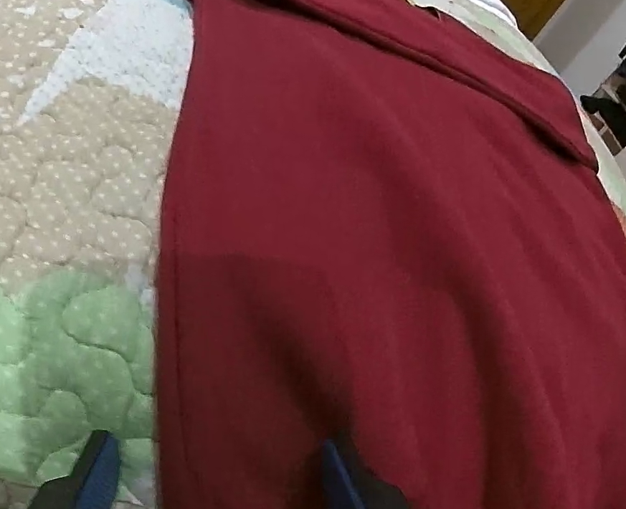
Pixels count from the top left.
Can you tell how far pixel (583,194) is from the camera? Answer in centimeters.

32.0 centimeters.

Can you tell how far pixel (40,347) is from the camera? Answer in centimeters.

10.0 centimeters.

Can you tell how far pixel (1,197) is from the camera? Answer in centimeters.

11.5 centimeters.

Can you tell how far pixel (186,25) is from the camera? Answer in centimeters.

22.0 centimeters.

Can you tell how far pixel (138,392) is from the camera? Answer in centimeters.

10.8 centimeters.

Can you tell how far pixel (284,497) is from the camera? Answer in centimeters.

10.4 centimeters.

